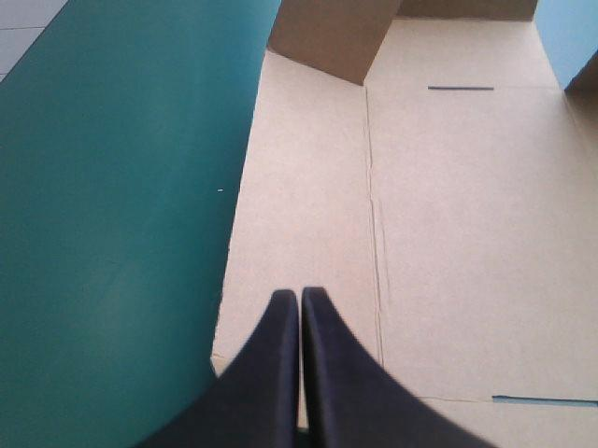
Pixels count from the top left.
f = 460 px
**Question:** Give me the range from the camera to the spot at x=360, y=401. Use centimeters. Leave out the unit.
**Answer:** 6.9

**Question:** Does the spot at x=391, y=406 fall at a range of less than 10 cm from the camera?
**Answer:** yes

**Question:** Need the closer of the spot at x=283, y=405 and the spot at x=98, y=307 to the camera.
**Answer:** spot at x=283, y=405

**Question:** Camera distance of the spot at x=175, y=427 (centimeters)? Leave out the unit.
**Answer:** 6.3

